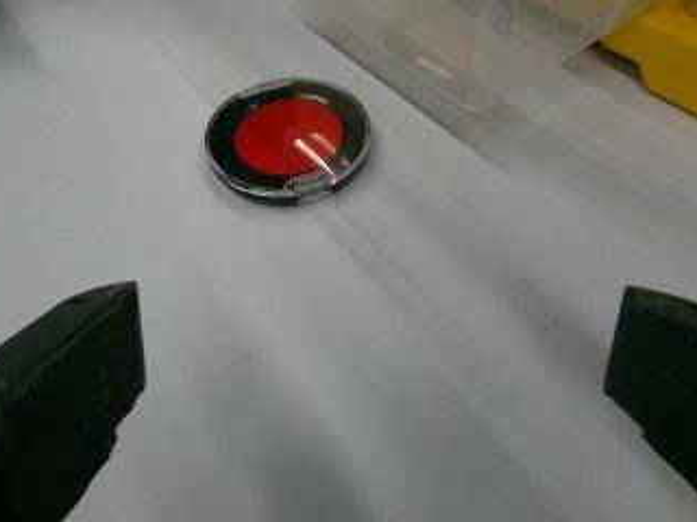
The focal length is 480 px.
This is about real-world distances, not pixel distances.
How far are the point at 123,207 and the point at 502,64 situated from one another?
0.453 feet

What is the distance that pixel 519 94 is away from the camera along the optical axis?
0.653ft

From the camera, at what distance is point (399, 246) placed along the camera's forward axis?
0.159 meters

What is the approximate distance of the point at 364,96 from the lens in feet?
0.656

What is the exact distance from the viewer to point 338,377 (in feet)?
0.442

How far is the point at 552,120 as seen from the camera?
0.624 ft

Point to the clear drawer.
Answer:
[473, 42]

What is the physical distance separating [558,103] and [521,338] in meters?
0.108

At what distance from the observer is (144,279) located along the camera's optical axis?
15.3cm

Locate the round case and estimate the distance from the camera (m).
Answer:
(288, 138), 0.176 m

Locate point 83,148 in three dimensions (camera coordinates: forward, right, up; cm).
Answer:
(18.6, -10.7, 4.5)

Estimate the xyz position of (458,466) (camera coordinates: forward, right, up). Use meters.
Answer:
(0.122, 0.028, -0.053)

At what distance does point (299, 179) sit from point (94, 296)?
9.8 cm

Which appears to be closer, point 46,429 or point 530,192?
point 46,429

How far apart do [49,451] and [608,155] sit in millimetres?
192

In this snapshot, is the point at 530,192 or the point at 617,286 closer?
the point at 617,286

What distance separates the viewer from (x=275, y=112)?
184 mm

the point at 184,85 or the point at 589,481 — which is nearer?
the point at 589,481

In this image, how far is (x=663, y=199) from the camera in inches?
6.64
